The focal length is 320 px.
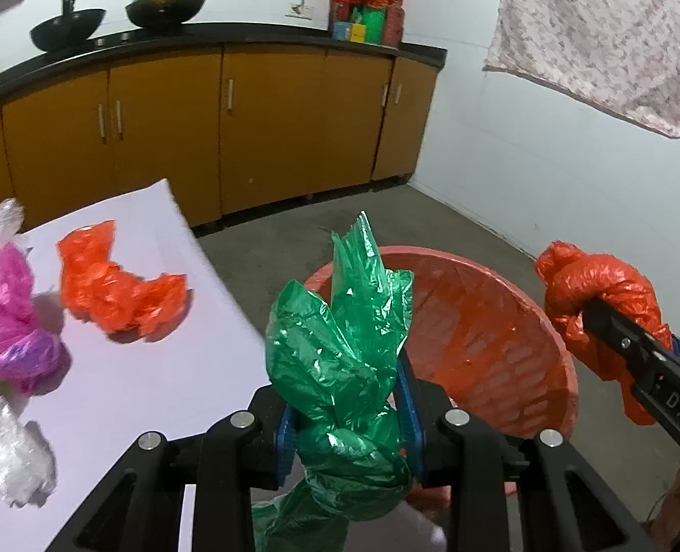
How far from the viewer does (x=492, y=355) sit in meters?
0.35

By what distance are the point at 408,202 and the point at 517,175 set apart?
0.60 meters

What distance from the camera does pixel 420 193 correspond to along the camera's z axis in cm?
174.8

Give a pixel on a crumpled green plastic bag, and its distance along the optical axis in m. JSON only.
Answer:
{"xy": [340, 357], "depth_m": 0.083}

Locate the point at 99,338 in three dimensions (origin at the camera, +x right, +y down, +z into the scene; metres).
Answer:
(-0.195, 0.050, 0.196)

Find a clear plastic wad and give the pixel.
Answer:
[14,454]

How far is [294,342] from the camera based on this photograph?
0.274 ft

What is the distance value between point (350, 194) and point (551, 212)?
101.6 cm

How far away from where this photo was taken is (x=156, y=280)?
0.21 meters

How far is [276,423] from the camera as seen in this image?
7.6 centimetres

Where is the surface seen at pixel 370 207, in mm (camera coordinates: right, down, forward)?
(149, -335, 1513)

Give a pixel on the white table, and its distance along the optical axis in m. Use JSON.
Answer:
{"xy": [147, 387], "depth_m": 0.177}

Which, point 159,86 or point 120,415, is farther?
point 159,86

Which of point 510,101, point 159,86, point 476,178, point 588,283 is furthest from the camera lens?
point 476,178

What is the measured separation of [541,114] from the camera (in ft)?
3.50

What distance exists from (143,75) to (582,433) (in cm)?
169.2

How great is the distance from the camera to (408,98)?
136.3cm

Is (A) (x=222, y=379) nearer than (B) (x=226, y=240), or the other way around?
(A) (x=222, y=379)

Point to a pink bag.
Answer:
(14, 321)

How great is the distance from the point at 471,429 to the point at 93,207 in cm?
48.9

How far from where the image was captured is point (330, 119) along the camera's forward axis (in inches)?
47.14

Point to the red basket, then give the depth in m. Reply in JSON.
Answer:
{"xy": [496, 357], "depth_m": 0.342}
